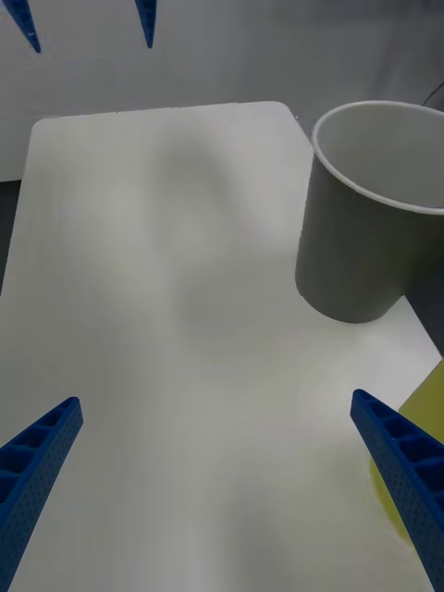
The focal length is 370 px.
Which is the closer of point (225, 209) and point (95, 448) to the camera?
point (95, 448)

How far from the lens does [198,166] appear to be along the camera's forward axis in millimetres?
743

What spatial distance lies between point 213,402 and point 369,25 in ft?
6.396

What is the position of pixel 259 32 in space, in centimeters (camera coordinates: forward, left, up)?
(154.7, -17.8, 114.7)

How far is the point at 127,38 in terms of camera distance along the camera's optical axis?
143.9 centimetres

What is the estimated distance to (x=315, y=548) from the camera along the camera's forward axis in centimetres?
36.5

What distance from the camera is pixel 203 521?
14.83 inches

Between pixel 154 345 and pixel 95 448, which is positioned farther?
pixel 154 345

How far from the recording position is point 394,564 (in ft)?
1.176

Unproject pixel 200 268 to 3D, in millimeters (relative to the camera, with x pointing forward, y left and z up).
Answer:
(582, 28, 48)

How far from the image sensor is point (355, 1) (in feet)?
5.082

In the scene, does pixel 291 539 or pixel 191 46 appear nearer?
pixel 291 539

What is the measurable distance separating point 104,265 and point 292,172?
42.4 centimetres

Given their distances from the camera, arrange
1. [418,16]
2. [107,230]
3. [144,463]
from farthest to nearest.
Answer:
[418,16] → [107,230] → [144,463]

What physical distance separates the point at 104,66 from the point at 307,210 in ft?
4.838

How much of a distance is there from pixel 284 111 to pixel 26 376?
81.1 centimetres

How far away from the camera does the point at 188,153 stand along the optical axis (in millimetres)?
768

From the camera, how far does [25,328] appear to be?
50.0 centimetres

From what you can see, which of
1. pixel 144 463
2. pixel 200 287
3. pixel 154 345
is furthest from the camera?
pixel 200 287

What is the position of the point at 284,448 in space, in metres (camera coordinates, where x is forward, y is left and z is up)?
(0.423, -0.077, -0.174)

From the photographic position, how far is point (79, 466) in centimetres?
40.1

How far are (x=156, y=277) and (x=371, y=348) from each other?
332 mm

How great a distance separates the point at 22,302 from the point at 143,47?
1414 millimetres
